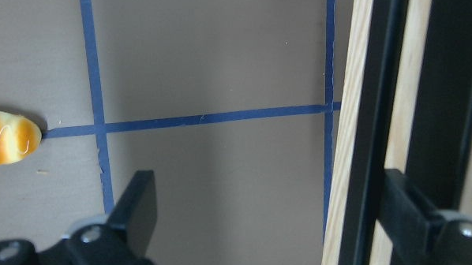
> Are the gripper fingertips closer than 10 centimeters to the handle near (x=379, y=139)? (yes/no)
Yes.
